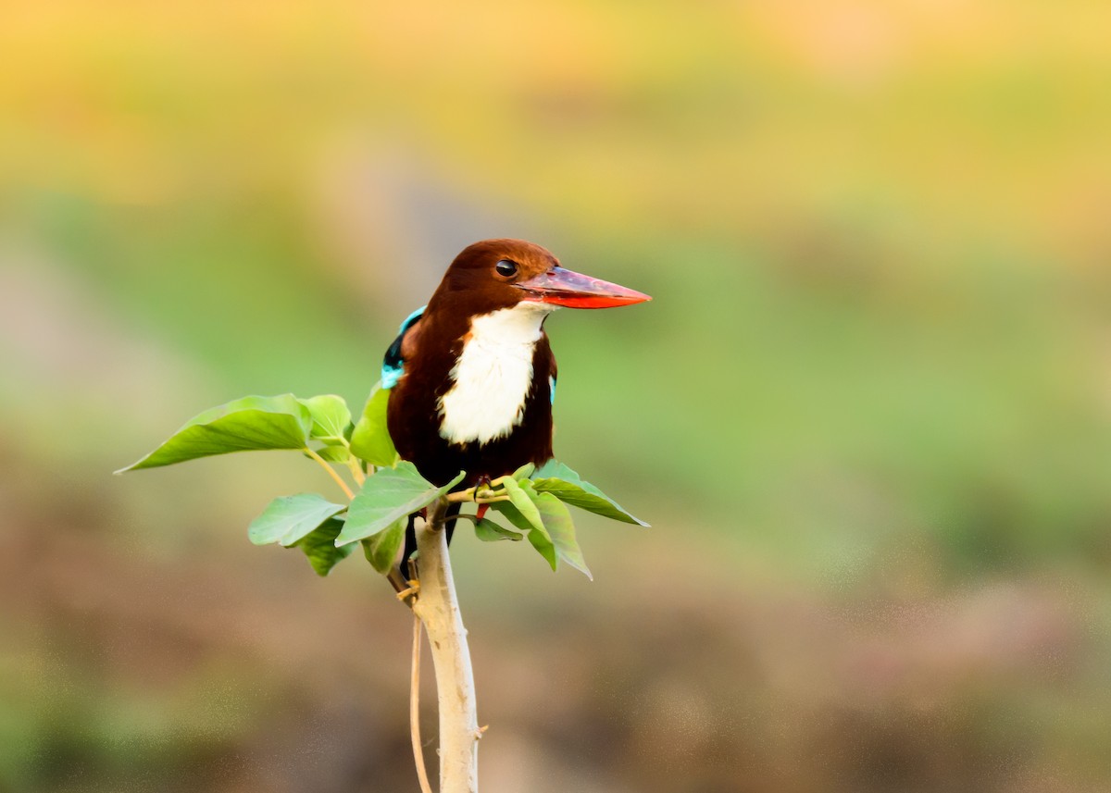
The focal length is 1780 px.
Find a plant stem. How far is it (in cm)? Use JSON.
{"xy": [446, 659], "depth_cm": 75.9}
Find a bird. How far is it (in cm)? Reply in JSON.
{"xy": [482, 365], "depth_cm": 82.1}
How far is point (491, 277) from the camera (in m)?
0.81
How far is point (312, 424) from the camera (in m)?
0.77
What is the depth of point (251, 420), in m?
0.75
